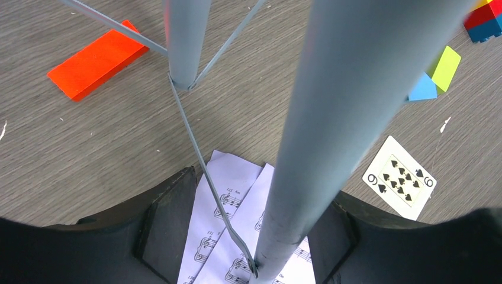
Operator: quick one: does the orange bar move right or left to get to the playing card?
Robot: Right
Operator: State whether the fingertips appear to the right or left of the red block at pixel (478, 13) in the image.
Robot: Left
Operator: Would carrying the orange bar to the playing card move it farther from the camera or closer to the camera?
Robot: Farther
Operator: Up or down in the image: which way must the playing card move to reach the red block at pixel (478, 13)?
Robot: Up
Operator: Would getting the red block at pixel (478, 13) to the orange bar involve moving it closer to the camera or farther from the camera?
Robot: Closer
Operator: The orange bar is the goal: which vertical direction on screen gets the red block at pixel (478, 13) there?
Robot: Down
